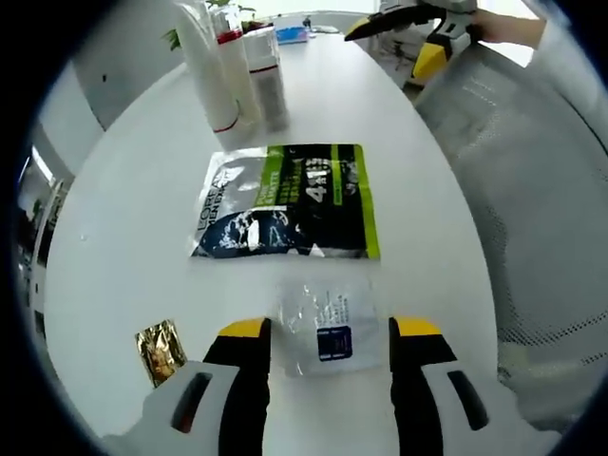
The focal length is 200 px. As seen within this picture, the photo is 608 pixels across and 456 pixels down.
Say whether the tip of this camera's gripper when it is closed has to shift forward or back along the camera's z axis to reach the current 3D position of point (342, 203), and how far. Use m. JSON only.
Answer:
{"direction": "forward", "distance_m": 0.035}

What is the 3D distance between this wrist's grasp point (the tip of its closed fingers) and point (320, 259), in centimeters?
3.7

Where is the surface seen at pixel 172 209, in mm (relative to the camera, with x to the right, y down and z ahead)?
(-157, -26, 164)

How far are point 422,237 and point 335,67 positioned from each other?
1.282 ft

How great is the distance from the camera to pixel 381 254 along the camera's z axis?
0.14 metres

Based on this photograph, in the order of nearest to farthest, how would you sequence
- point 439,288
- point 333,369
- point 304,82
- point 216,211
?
1. point 333,369
2. point 439,288
3. point 216,211
4. point 304,82

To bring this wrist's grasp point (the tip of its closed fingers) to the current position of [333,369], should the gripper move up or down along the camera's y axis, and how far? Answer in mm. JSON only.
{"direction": "down", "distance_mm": 37}

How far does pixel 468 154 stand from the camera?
0.564ft

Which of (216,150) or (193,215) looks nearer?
(193,215)

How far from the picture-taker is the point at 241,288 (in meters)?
0.13

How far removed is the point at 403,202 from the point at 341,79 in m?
0.28

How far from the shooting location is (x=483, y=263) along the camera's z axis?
0.14m

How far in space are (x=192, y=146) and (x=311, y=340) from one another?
0.868 ft

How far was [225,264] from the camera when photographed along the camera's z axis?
140 mm

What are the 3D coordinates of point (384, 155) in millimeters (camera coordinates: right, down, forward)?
(62, -80, 187)

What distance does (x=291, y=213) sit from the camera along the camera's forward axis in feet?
0.51

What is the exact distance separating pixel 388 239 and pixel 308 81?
0.31 meters

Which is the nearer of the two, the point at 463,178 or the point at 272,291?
the point at 272,291

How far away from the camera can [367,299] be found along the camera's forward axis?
12.9 cm

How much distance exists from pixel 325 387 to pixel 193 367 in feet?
0.29

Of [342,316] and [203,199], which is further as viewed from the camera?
[203,199]

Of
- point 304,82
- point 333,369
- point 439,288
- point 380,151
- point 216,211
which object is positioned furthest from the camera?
point 304,82

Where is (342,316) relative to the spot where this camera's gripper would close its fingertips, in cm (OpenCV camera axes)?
(1.5, 0.4, 0.0)

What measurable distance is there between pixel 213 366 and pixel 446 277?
6.28 inches

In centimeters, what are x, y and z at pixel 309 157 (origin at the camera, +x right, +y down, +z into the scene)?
(-1.4, -7.3, 18.1)

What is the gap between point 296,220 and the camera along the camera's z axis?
5.97 inches

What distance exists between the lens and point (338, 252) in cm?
14.3
